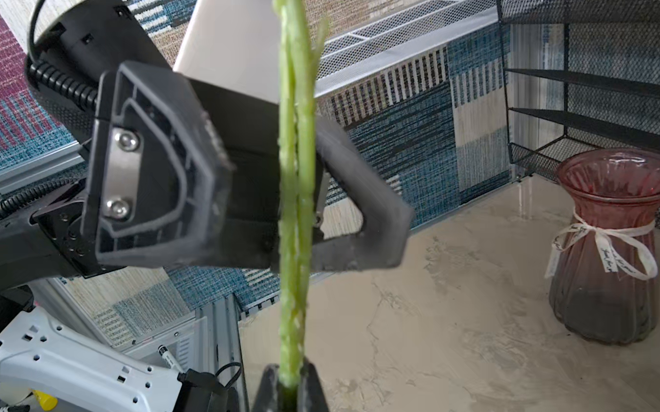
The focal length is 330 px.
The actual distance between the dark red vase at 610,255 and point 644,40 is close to 345 mm.
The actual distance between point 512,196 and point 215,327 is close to 668 mm.
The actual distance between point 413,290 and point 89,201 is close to 569 mm.
